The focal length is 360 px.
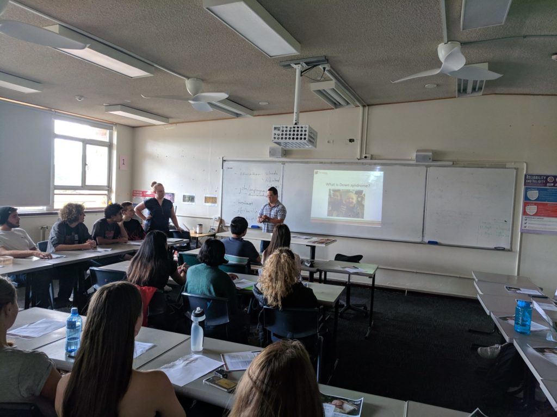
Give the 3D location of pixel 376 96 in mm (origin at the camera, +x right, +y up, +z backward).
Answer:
(1448, 1666, -5328)

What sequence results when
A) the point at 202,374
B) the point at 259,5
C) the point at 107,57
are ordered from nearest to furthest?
the point at 202,374
the point at 259,5
the point at 107,57

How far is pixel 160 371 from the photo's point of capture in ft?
4.26

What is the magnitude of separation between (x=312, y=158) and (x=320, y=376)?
424 centimetres

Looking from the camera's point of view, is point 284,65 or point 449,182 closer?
point 284,65

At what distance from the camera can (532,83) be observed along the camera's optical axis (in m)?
4.56

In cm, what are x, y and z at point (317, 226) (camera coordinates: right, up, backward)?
(68, -31, -627)

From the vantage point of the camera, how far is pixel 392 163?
5.71 metres

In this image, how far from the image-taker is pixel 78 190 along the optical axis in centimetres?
712

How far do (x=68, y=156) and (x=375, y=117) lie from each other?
5720 millimetres

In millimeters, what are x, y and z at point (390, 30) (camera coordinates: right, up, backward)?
(975, 1554, -3133)

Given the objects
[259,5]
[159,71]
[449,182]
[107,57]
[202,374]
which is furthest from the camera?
[449,182]

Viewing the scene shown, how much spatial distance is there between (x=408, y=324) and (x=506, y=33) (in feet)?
10.5

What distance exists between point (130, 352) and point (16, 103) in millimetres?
6390

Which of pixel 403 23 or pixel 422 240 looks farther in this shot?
pixel 422 240

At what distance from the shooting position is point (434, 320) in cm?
452

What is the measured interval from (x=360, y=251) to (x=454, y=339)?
89.3 inches

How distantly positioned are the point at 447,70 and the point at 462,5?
1.96 feet

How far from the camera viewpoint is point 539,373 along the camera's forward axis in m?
1.75

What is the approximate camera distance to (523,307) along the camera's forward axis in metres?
2.27

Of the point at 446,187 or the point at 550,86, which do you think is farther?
the point at 446,187

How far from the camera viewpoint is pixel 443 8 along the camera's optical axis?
104 inches

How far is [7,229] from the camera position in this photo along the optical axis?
3889mm
